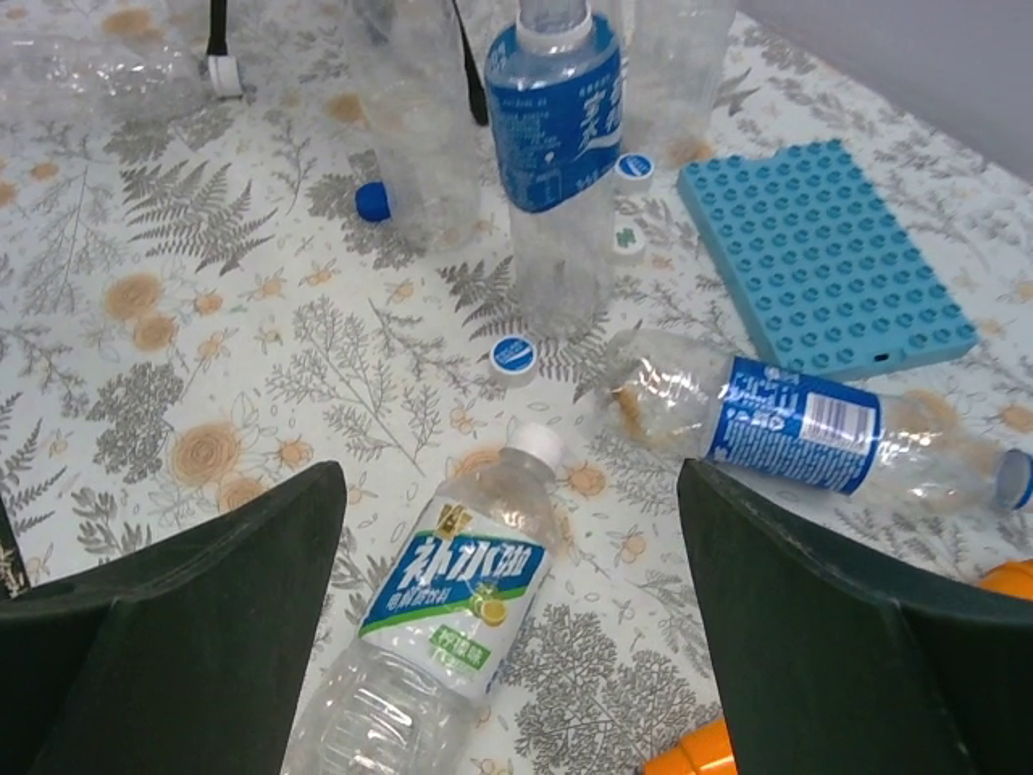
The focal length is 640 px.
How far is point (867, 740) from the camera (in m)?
0.071
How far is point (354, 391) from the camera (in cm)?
39.7
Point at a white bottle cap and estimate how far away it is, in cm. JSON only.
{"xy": [514, 356], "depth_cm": 38.9}
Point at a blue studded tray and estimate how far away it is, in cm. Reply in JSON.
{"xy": [836, 297], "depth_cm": 40.2}
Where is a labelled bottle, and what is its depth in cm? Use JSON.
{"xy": [393, 709], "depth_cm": 25.2}
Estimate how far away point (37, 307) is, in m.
0.438
